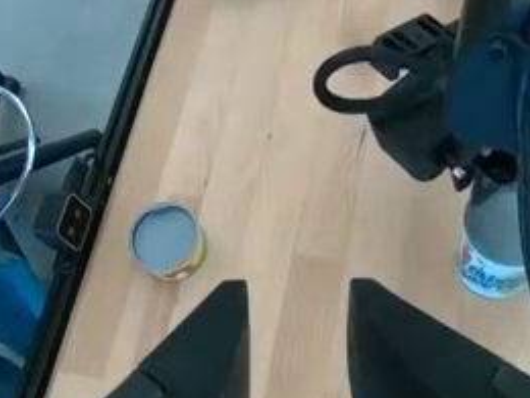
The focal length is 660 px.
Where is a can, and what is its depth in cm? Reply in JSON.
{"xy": [170, 245], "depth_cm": 57.7}
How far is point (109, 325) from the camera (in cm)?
58.7
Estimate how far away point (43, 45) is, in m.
1.873
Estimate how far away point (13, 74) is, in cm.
185.2
